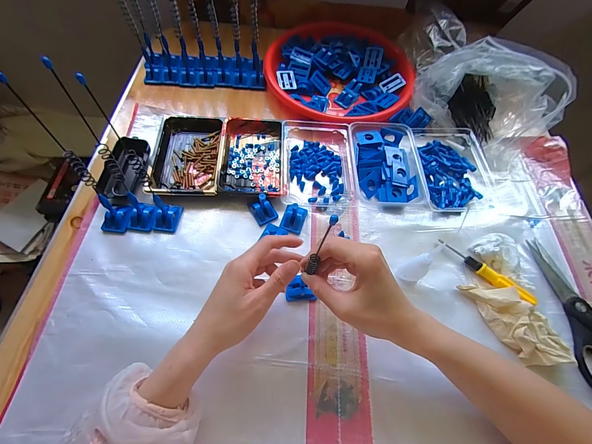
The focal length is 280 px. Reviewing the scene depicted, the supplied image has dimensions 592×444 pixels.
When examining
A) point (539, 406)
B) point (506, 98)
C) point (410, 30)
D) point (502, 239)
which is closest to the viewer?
point (539, 406)

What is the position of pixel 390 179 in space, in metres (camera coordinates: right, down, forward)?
(0.157, -0.070, 0.458)

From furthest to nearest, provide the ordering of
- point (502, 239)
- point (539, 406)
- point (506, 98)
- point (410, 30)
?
point (410, 30)
point (506, 98)
point (502, 239)
point (539, 406)

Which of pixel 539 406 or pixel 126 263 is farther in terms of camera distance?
pixel 126 263

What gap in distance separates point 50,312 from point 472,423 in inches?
20.86

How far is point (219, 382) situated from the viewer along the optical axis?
0.318 meters

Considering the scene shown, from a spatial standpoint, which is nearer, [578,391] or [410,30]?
[578,391]

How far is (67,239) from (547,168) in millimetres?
820

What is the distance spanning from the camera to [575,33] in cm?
102.4

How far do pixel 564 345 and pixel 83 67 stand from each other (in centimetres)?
174.7

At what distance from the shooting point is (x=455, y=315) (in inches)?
14.95

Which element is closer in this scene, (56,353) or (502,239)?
(56,353)

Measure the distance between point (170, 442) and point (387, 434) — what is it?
0.755 feet

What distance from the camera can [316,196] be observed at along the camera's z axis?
0.461 metres

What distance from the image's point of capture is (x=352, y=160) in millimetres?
461

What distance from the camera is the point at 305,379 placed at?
331 millimetres

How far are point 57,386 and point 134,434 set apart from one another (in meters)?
0.162

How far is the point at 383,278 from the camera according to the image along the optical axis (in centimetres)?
26.1

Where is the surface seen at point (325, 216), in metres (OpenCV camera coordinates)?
(0.048, -0.010, 0.440)

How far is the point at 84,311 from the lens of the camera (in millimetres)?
350

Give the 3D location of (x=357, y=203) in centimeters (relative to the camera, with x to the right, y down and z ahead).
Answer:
(9.9, -3.0, 44.6)

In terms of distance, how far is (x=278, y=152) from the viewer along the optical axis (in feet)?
1.612

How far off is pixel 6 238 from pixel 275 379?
0.981 m
